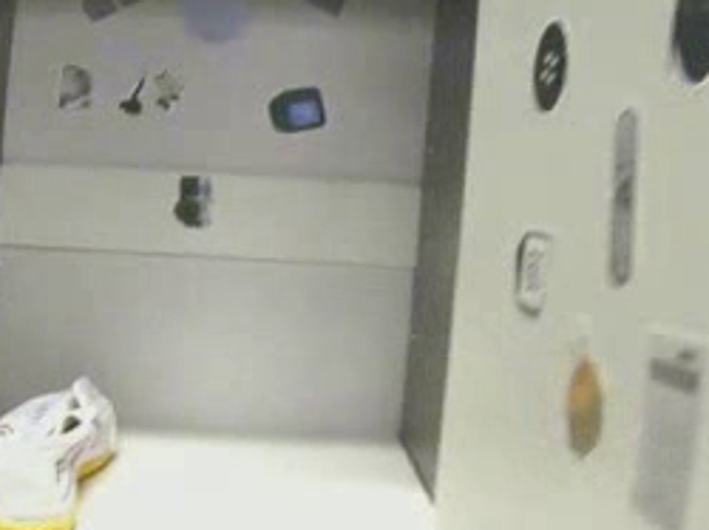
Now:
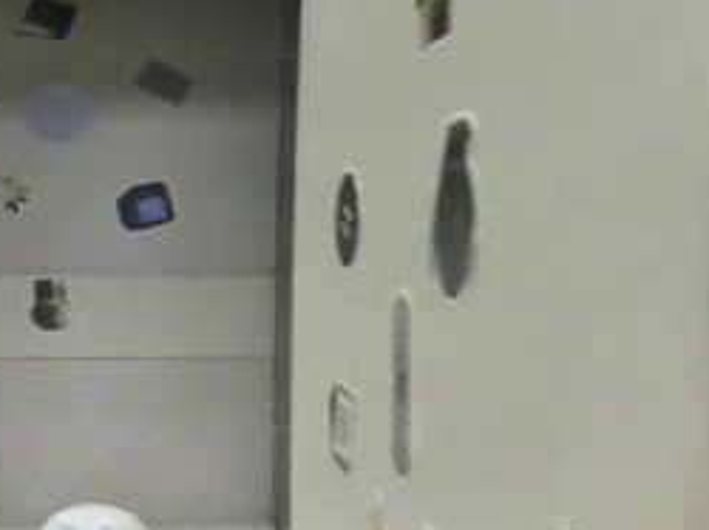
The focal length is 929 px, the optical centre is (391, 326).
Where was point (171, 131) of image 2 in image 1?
[327, 39]
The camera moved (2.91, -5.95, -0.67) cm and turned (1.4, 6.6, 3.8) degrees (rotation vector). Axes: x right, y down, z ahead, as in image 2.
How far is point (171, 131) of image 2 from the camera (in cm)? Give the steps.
Same point in image 1: (327, 39)
Lens distortion: too large to triangulate
Depth ≈ 72.8 cm
